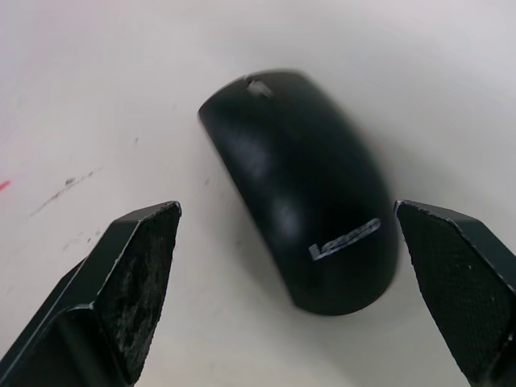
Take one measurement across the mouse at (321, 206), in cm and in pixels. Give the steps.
True size ≈ 10.4 cm
Opposite edges: (254, 74), (370, 303)
Apparent size = √((370 - 254)² + (303 - 74)²) = 257 px
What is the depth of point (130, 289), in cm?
6.3
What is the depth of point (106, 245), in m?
0.06
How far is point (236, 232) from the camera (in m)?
0.13
